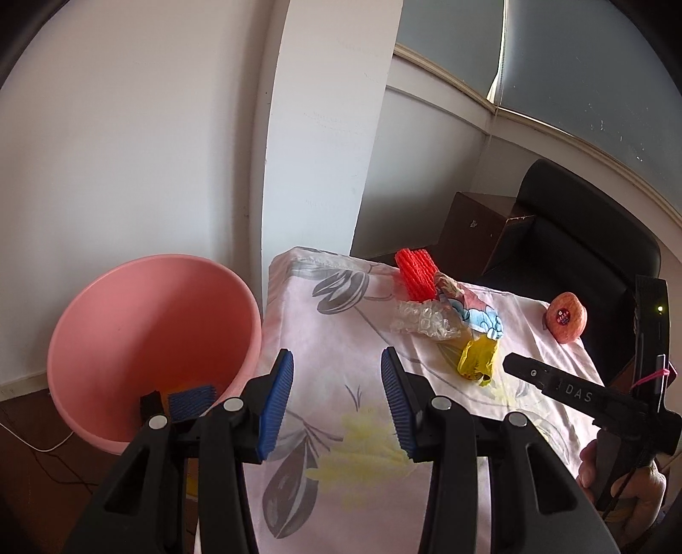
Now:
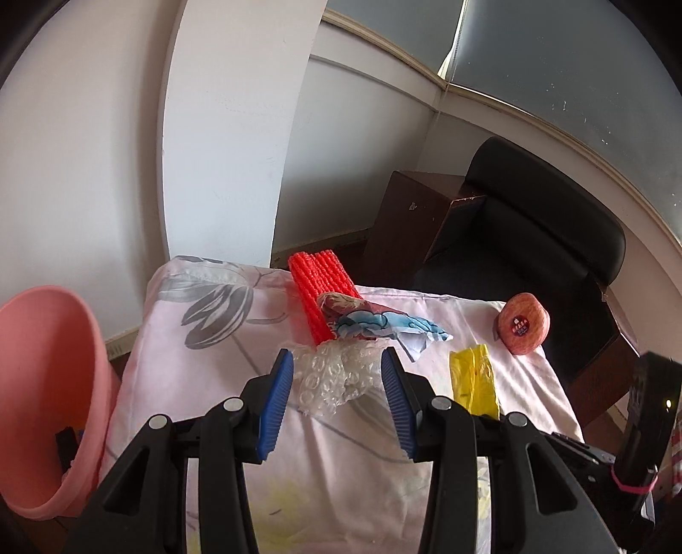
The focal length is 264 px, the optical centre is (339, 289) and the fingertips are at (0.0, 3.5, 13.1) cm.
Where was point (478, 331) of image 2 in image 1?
[531, 321]
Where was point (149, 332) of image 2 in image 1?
[288, 298]
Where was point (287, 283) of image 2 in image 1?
[392, 272]
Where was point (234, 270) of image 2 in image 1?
[350, 260]
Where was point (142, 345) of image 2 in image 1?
[283, 306]
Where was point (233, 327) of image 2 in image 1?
[354, 301]
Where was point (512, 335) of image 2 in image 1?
[557, 324]
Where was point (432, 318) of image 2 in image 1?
[497, 308]
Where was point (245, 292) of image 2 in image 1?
[363, 276]
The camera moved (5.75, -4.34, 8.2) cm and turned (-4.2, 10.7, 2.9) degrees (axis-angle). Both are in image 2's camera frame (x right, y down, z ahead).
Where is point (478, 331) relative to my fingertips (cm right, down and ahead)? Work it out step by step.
Same point in image 1: (531, 321)
Lens distortion: significant, but it mostly cancels in the depth
With the camera's turn undone = (531, 321) rotated by (4.2, -10.7, -2.9) degrees = (464, 292)
Parallax in y = 292 − 331 = -39 px
Pixels from centre = 292 − 289 = 3 px
Depth = (focal length × move down − pixels from centre × move ahead) / parallax = (264 × (-4.34) − 3 × 8.2) / (-39) = (-1145.76 − 24.6) / (-39) = -1170.36 / (-39) = 30.0 cm
Right of the camera ≈ 17.7 cm
Down from the camera ≈ 5.3 cm
From the fingertips = (right, down, depth) − fingertips = (17.7, 5.3, 30.0) − (0.0, 3.5, 13.1) = (17.7, 1.8, 16.9) cm
Would the fingertips close on that exact spot? no
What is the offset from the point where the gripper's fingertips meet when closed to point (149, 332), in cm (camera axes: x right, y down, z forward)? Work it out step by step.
Same point in image 1: (288, 298)
Lens distortion: too large to triangulate
Depth by eye ≈ 18.1 cm
Right of the camera ≈ -16.3 cm
Down from the camera ≈ 3.7 cm
From the fingertips = (right, down, depth) − fingertips = (-16.3, 3.7, 18.1) − (0.0, 3.5, 13.1) = (-16.3, 0.2, 5.0) cm
Would the fingertips close on that exact spot? no
